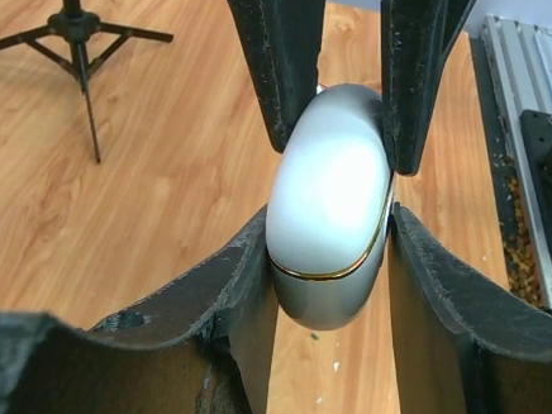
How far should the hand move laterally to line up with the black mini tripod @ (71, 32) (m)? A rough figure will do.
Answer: left 0.23 m
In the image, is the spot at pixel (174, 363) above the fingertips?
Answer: no
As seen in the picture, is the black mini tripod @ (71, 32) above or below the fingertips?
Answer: above
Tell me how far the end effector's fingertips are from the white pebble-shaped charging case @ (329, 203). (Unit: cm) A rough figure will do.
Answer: roughly 4 cm
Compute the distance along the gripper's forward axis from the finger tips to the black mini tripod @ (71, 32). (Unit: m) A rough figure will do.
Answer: roughly 0.29 m
